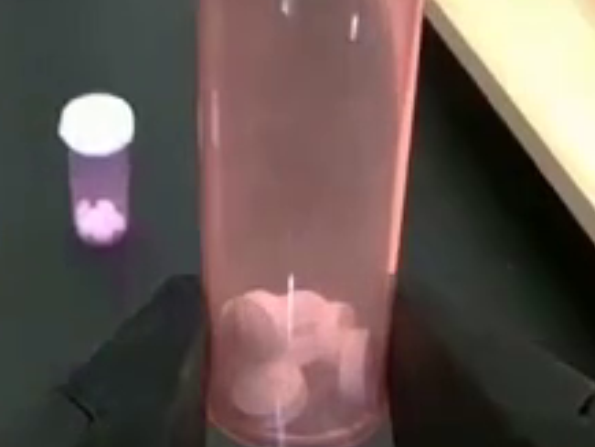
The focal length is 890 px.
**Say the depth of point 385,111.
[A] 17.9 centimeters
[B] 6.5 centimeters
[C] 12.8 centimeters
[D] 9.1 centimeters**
[D] 9.1 centimeters

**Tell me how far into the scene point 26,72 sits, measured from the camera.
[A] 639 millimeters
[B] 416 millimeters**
[B] 416 millimeters

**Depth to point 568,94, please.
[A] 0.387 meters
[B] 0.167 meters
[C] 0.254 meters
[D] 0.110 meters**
[A] 0.387 meters

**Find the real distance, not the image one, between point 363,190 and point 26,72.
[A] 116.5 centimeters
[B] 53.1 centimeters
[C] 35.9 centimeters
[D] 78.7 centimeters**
[C] 35.9 centimeters

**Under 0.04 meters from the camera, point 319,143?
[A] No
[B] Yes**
[A] No

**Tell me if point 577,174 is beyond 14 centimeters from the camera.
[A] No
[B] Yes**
[B] Yes

